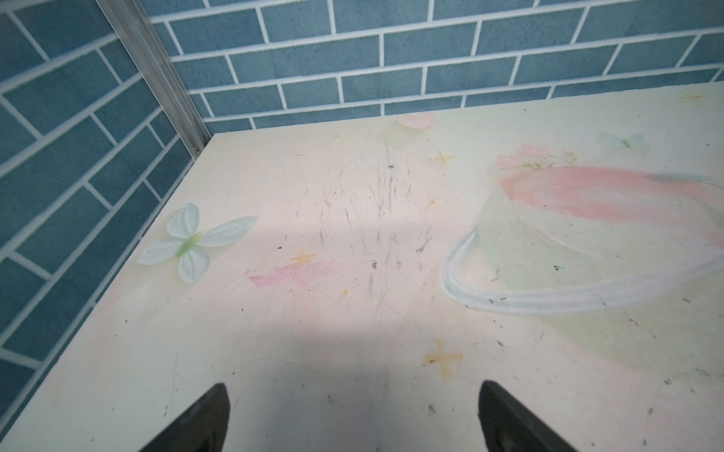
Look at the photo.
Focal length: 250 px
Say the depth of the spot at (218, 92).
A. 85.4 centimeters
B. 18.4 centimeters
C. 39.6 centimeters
C.
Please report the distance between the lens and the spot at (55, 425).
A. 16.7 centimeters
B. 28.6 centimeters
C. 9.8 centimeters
A.
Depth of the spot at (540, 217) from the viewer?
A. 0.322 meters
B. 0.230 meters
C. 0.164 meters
B.
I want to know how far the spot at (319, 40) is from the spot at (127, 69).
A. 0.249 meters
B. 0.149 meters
A.
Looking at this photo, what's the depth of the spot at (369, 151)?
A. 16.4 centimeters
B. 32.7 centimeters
B.
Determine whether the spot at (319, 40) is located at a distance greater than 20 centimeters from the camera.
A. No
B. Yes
B.
